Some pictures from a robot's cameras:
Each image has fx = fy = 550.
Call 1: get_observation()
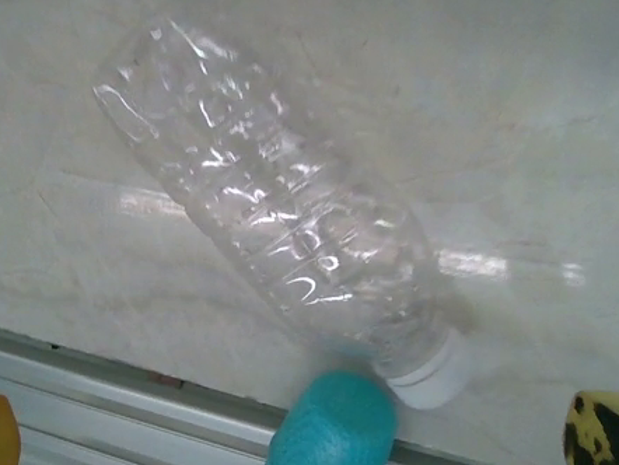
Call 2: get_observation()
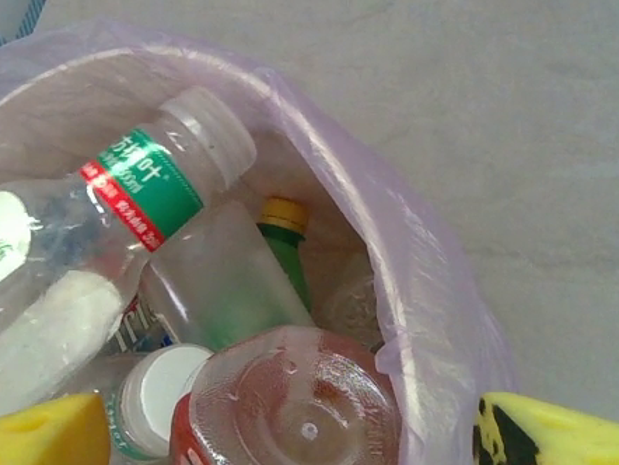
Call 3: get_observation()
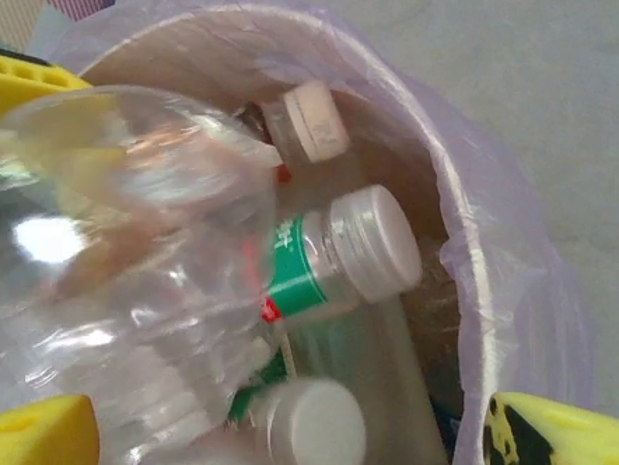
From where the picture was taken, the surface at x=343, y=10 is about 573 millimeters away.
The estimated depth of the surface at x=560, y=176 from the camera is 416 millimeters.
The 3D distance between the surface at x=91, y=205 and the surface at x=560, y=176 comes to 356 millimeters.
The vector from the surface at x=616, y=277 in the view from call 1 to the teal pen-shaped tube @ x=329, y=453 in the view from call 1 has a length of 117 millimeters.
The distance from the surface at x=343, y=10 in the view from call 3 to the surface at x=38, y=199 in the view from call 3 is 479 millimeters.
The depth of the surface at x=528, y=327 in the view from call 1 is 205 millimeters.
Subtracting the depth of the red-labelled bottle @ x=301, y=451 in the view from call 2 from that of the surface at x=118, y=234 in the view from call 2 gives 41 millimeters.
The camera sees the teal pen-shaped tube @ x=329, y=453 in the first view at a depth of 202 millimeters.
